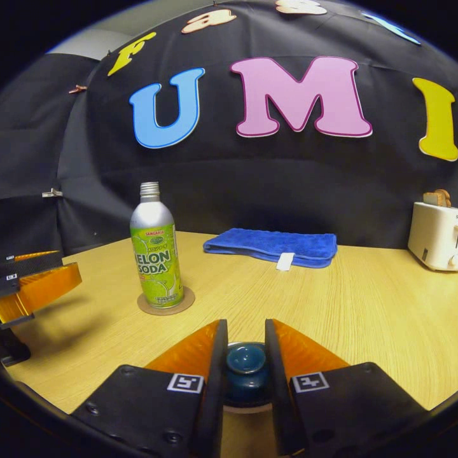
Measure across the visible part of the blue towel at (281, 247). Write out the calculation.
Actual span ≈ 37.5 cm
Opposite edges: (204, 243), (336, 251)
Span in pixels = sqrt((336 - 204)^2 + (251 - 243)^2) = 132 px
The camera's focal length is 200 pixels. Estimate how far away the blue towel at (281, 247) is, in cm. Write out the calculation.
Distance = focal length * actual span / span in pixels = 200 * 37.5 / 132 = 56.8 cm
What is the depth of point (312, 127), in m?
0.462
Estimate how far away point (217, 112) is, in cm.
51.6
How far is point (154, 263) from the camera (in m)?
0.256
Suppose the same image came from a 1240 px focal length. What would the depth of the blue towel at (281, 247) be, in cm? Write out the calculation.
Distance = focal length * actual span / span in pixels = 1240 * 37.5 / 132 = 352.3 cm
